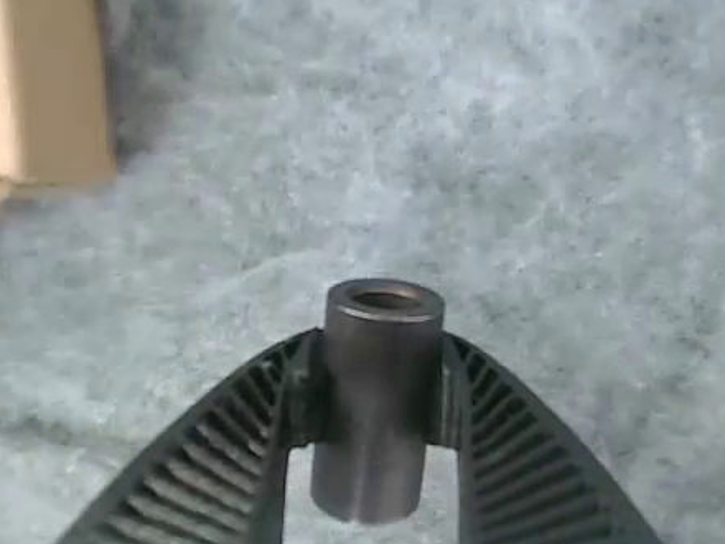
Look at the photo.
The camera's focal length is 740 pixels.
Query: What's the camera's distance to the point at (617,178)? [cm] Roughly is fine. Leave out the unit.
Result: 15
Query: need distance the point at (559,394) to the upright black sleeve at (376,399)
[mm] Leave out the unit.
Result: 51
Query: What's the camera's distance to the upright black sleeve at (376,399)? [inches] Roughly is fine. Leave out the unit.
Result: 5
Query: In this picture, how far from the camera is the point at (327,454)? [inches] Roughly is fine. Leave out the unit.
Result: 5
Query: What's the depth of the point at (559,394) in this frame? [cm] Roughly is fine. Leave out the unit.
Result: 15
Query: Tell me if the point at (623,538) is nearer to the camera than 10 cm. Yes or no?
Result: yes
